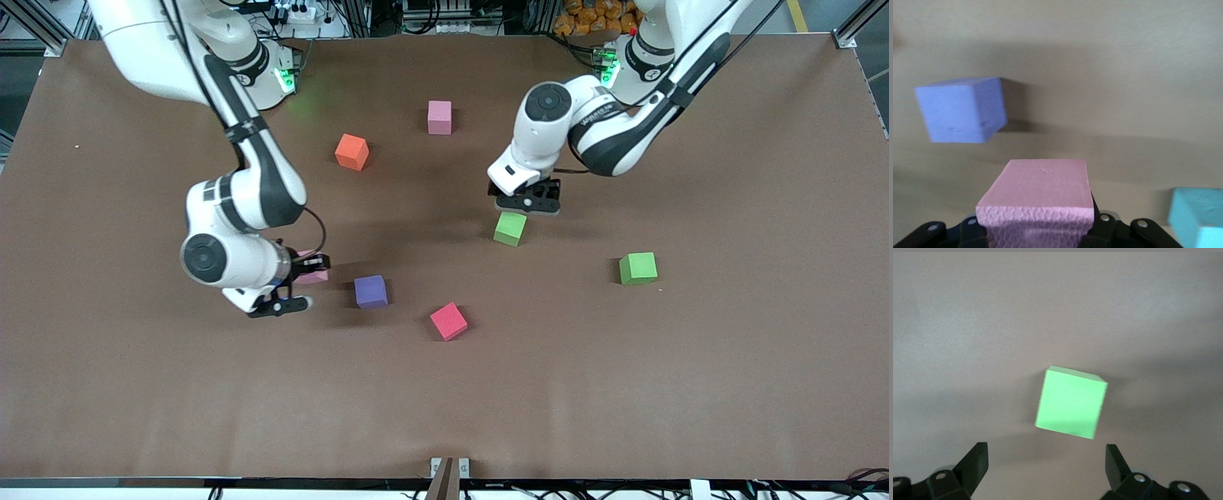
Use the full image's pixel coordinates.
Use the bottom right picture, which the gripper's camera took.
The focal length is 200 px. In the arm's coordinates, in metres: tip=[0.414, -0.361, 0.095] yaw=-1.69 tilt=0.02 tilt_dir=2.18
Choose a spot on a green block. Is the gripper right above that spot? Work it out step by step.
Green block: pixel (1071, 403)
Going straight down, the gripper lands at: (1053, 417)
Error right in the image: about 0.022 m
Error up in the image: about 0.033 m
Image right, in the arm's axes = (cos(yaw), sin(yaw)) = (cos(-1.69), sin(-1.69)) = (-0.119, -0.993)
Image up, in the arm's axes = (-sin(yaw), cos(yaw)) = (0.993, -0.119)
Move = error right * image right + error up * image up = 0.022 * (-0.119, -0.993) + 0.033 * (0.993, -0.119) = (0.030, -0.026) m
New position = tip + move = (0.414, -0.361) + (0.030, -0.026) = (0.444, -0.387) m
Distance to move = sqrt(0.030^2 + (-0.026)^2) = 0.040 m
Lined up (within 0.02 m)? 0.040 >= 0.02, so no
